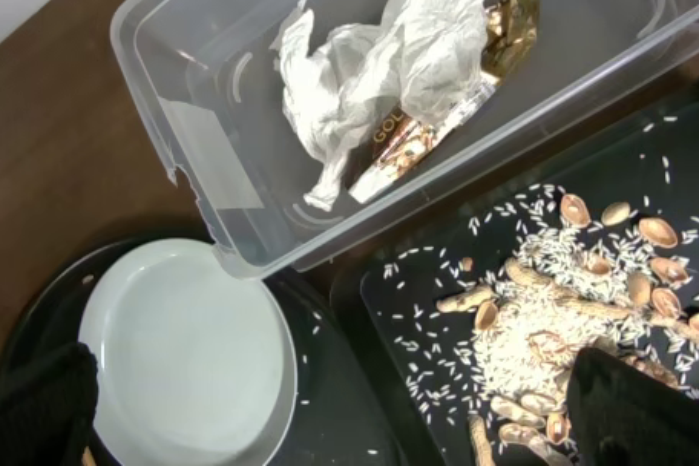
Prompt: Which side of the fingers is the plate at [183, 330] on, and how far over, in mm? Roughly is fine. Say it as you would aloud.
Response: Left by one hundred fifteen millimetres

Prompt: if the hand moves 110 millimetres straight ahead, does it still fall short of the plate at [183, 330]
Response: Yes

